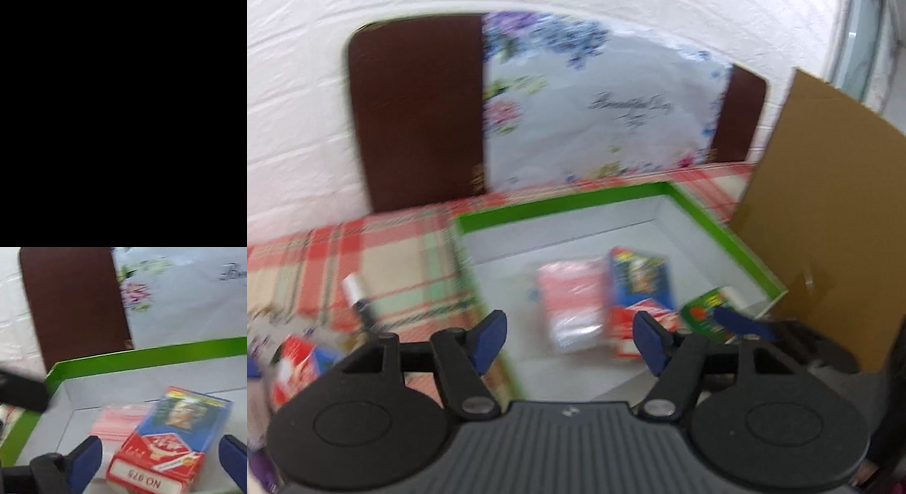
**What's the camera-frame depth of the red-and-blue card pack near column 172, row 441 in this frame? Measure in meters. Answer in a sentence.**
It's about 0.18 m away.

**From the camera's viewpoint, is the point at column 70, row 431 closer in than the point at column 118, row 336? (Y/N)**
Y.

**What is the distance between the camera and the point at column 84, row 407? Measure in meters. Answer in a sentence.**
I'd say 0.36 m.

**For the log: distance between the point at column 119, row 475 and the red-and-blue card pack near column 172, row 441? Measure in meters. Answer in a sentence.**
I get 0.04 m.

